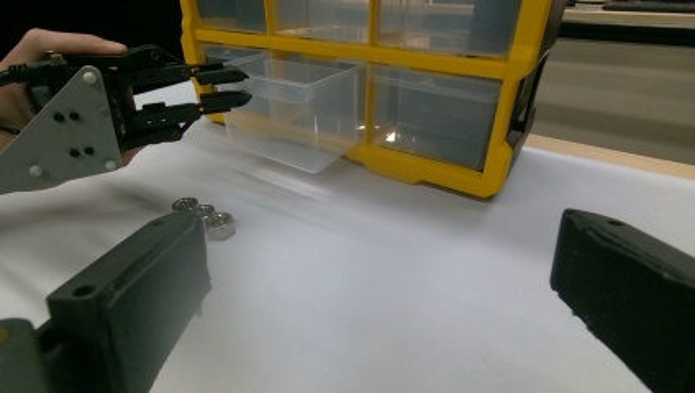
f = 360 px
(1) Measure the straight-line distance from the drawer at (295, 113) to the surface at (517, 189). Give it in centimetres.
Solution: 21.3 centimeters
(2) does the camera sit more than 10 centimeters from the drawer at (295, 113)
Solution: Yes
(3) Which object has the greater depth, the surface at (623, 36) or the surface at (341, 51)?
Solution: The surface at (623, 36)
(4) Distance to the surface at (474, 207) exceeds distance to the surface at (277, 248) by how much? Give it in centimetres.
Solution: 4.4 centimeters
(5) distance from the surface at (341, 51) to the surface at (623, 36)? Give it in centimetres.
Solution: 71.6 centimeters
